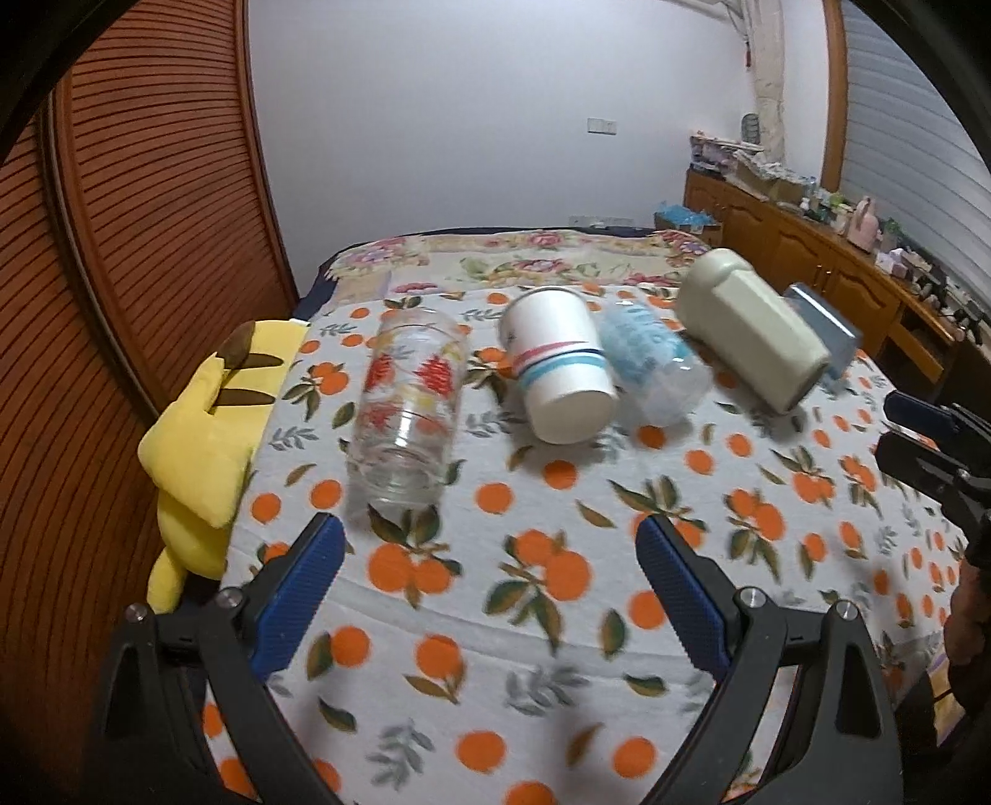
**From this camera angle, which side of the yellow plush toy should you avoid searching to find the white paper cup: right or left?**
Left

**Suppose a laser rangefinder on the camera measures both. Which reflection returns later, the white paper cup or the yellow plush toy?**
The yellow plush toy

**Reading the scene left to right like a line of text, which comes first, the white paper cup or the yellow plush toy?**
The yellow plush toy

